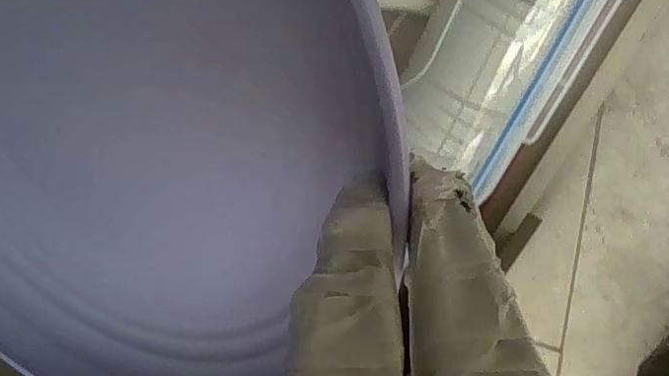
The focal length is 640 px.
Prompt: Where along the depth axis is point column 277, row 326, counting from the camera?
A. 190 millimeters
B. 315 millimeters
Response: A

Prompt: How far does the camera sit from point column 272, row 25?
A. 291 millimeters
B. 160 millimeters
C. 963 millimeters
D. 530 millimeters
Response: B

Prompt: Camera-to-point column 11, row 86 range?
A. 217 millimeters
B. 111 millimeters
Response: A

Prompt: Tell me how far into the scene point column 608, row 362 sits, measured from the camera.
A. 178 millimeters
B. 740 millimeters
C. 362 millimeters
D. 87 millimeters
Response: B

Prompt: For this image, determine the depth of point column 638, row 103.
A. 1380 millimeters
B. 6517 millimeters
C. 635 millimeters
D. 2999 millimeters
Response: C

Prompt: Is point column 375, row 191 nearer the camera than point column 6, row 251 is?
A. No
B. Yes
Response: B

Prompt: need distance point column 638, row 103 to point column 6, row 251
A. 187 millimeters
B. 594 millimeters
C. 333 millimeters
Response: B

